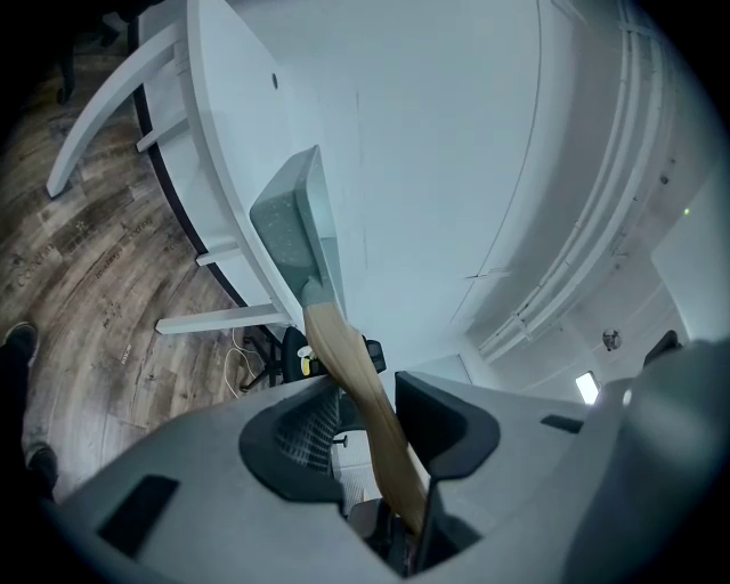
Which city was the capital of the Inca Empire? The capital of the Inca Empire was Cusco.
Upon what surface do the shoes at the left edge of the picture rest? The shoes rest on the wood-patterned floor.
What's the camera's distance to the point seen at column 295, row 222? ~84 mm.
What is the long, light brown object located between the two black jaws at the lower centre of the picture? It is a wooden handle.
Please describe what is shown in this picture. A wide-angle view shows a gripper in a mostly white room, with a grey and wooden tool ahead of it, white furniture legs and a patterned floor.
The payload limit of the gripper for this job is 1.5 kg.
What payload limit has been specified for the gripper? 1.5 kg
